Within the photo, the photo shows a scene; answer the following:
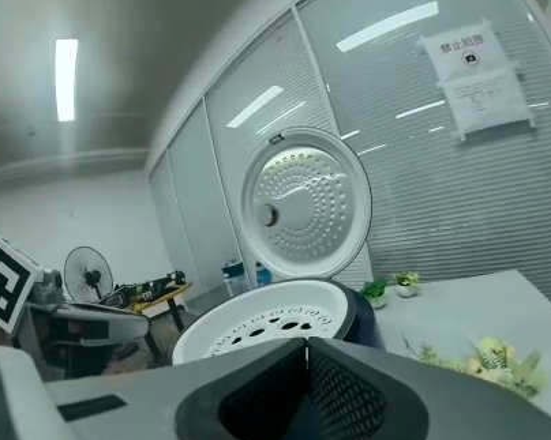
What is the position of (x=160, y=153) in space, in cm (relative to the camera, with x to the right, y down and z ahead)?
(-154.3, -89.6, 257.9)

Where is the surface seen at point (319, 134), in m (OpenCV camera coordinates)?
(0.066, -0.135, 0.305)

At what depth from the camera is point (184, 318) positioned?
280.5cm

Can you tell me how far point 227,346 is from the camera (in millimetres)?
254

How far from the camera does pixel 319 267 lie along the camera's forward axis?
333 mm

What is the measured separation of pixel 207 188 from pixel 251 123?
2.595ft

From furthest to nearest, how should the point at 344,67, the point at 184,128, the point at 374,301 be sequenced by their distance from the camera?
1. the point at 184,128
2. the point at 344,67
3. the point at 374,301

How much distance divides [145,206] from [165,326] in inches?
73.03

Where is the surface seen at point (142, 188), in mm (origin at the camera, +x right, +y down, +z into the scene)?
(-2177, -532, 3140)

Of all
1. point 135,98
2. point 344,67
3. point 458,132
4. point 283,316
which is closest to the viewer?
point 283,316

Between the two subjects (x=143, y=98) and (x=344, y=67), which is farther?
(x=143, y=98)

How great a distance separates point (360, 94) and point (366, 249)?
76.2cm

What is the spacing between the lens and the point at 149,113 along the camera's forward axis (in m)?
2.610

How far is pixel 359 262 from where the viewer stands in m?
0.989

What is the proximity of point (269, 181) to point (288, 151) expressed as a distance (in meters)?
0.067

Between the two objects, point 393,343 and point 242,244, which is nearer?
point 393,343

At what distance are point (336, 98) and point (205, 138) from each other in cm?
127.9

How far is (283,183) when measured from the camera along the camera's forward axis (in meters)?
0.371

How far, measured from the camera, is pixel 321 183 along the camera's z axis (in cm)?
32.5

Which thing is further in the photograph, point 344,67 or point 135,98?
point 135,98

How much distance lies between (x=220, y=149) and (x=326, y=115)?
0.983 meters

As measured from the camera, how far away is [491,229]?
556 mm

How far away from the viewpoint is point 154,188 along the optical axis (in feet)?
9.969
